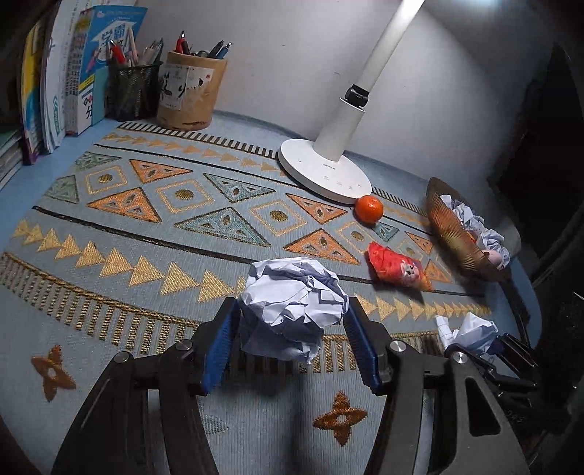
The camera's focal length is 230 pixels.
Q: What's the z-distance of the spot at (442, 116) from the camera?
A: about 13.4in
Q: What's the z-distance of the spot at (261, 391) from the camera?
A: about 4.7in
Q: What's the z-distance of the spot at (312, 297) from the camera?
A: about 4.0in
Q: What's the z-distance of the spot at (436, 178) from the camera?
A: about 15.9in
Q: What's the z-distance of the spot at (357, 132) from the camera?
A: about 15.3in
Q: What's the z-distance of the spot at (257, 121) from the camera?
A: about 14.5in
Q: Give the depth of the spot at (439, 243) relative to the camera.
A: about 14.3in
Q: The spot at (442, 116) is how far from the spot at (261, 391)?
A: about 21.7in
